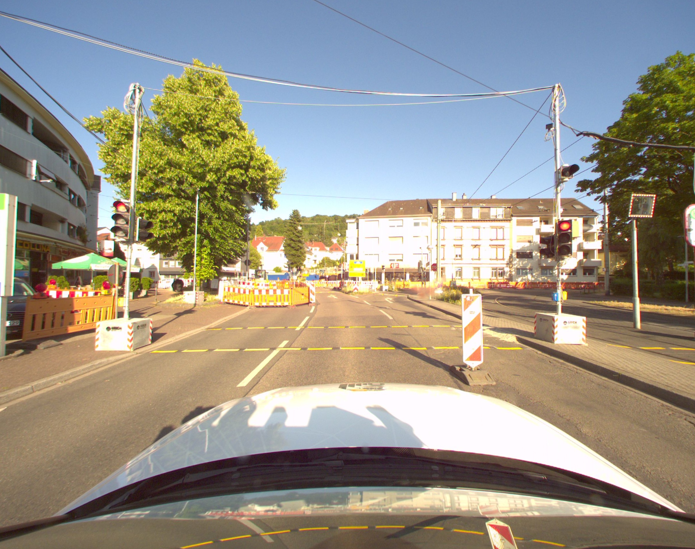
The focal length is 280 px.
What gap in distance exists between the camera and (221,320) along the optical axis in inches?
433

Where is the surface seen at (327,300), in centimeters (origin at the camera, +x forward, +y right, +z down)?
(1987, -140, 185)

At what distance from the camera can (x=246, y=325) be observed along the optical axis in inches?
369

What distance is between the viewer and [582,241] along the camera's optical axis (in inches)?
1757

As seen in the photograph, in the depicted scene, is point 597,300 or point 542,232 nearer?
point 597,300

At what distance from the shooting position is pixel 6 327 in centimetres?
557

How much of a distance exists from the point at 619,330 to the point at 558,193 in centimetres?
550

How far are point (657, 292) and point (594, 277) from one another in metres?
25.0

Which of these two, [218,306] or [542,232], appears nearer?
[218,306]

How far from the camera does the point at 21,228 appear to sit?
5.79 m

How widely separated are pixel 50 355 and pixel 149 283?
62.5 feet

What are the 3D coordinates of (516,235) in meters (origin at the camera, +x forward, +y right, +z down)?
(45.77, 28.28, -6.44)

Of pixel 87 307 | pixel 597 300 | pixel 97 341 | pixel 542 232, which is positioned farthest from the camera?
pixel 542 232

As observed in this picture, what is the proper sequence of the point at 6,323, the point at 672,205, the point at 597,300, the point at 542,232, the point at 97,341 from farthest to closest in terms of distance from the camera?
the point at 542,232, the point at 597,300, the point at 672,205, the point at 97,341, the point at 6,323

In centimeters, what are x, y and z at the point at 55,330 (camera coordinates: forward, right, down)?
(709, -707, 135)

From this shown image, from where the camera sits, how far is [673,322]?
10366 millimetres

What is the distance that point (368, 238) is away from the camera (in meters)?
49.9

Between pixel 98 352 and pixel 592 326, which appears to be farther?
pixel 592 326

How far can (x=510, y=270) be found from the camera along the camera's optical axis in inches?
1799

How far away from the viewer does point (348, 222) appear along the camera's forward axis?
51262mm

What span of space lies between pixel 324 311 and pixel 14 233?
31.5 ft

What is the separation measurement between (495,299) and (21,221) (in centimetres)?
2398

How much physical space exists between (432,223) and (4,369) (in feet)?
157
